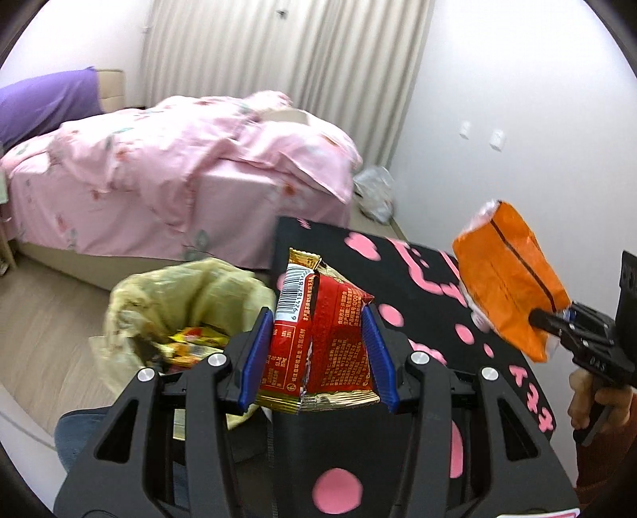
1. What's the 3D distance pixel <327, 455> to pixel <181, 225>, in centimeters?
56.7
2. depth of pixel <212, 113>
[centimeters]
53.3
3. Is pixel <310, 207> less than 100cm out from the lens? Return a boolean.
true
